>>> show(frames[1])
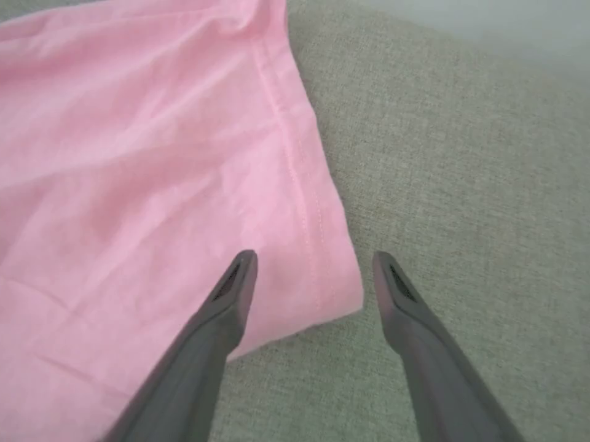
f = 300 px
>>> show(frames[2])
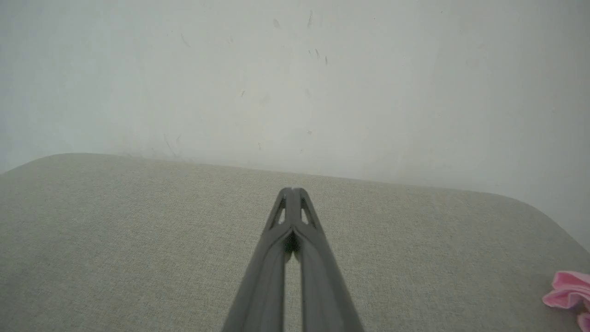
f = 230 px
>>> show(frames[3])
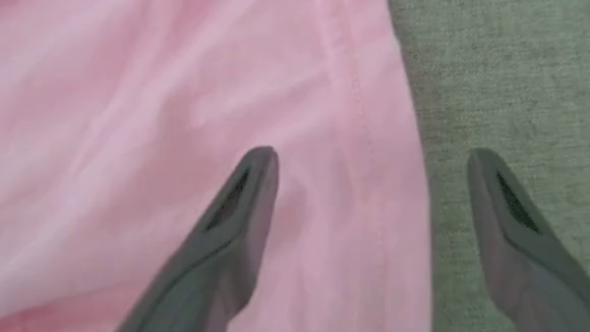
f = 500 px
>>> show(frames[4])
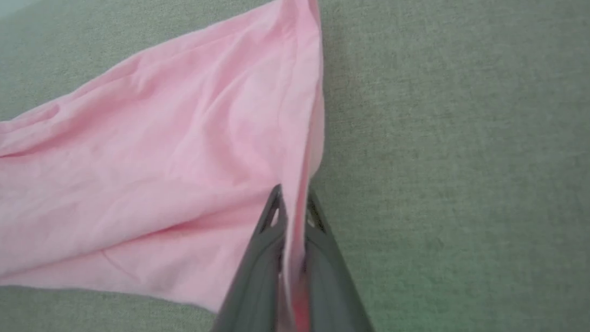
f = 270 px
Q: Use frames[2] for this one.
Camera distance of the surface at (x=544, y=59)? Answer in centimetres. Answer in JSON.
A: {"answer_cm": 39.0}
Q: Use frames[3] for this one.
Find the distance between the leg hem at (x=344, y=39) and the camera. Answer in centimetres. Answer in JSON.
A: {"answer_cm": 13.1}
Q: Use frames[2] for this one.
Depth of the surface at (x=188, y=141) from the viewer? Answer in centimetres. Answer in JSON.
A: {"answer_cm": 63.1}
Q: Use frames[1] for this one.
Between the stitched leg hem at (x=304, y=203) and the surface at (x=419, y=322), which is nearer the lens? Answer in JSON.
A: {"answer": "surface at (x=419, y=322)"}
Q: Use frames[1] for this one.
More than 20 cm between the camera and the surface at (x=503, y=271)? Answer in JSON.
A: {"answer": false}
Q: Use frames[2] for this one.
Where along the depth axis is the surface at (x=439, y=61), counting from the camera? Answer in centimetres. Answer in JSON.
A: {"answer_cm": 43.0}
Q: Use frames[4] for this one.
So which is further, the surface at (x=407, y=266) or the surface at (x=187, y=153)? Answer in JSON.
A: {"answer": "surface at (x=187, y=153)"}
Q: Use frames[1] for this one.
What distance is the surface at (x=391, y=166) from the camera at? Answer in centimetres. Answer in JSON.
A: {"answer_cm": 15.4}
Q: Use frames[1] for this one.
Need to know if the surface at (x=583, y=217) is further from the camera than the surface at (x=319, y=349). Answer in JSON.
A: {"answer": true}
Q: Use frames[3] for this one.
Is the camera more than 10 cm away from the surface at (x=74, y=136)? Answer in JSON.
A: {"answer": true}
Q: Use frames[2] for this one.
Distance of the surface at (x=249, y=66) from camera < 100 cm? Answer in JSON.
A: {"answer": true}
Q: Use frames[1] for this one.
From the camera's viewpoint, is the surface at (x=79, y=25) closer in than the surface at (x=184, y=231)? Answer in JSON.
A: {"answer": false}
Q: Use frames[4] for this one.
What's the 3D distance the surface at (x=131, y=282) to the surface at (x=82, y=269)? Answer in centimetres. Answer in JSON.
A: {"answer_cm": 3.5}
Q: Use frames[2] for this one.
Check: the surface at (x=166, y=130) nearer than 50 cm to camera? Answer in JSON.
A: {"answer": false}
